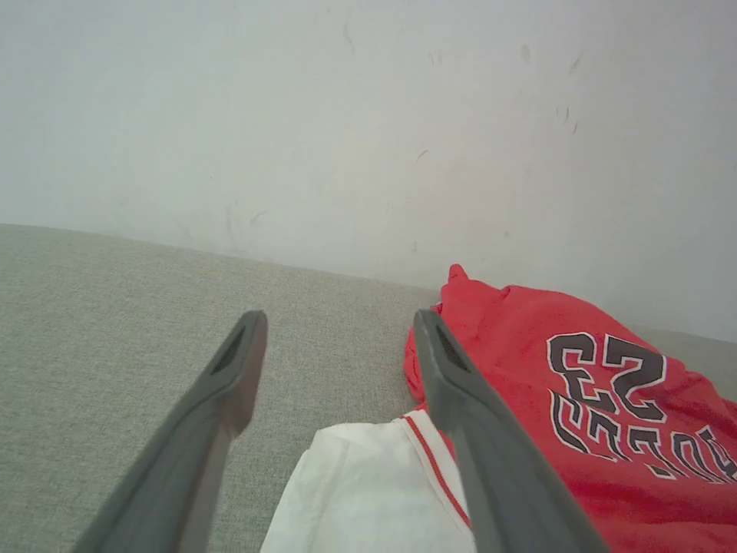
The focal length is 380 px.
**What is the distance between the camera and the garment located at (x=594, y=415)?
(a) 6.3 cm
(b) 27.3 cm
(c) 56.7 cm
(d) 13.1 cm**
(b) 27.3 cm

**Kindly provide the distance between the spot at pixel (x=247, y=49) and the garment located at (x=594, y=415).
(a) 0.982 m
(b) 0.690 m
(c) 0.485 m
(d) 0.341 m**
(c) 0.485 m

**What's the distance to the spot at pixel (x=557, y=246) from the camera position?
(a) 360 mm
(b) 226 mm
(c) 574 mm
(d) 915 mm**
(c) 574 mm

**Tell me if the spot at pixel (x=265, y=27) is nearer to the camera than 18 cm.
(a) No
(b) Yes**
(a) No

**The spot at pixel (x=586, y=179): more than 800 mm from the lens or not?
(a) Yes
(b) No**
(b) No

